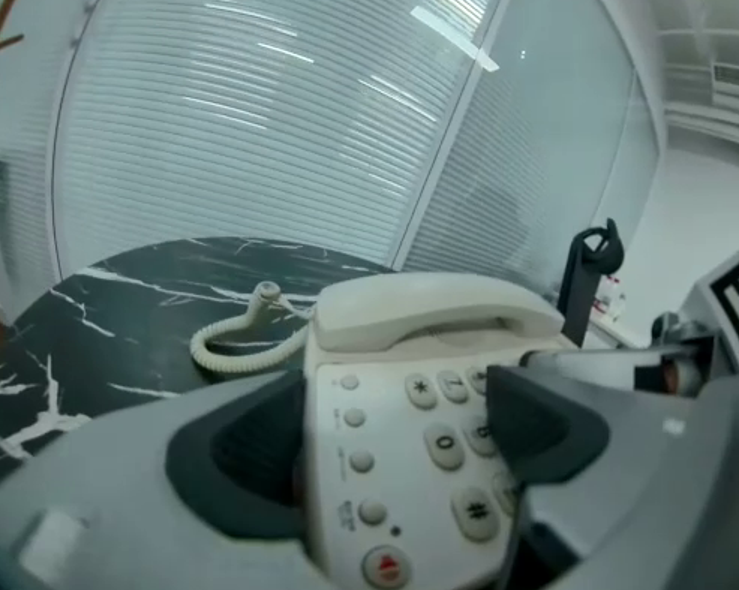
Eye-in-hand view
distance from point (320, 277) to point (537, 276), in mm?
1102
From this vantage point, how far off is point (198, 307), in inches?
9.7
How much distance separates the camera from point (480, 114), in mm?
507
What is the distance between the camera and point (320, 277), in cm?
43.1
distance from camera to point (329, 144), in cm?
48.0
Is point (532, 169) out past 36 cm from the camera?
yep
